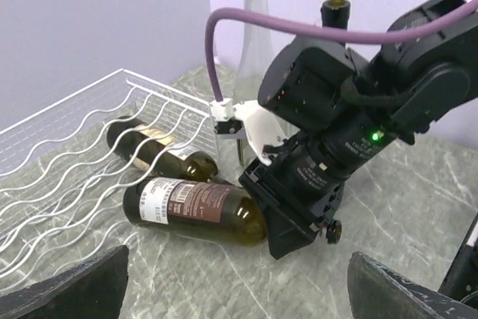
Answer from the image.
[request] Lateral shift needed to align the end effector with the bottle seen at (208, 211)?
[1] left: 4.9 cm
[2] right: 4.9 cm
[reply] [1] left: 4.9 cm
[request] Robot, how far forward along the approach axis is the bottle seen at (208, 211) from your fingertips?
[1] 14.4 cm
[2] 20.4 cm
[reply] [2] 20.4 cm
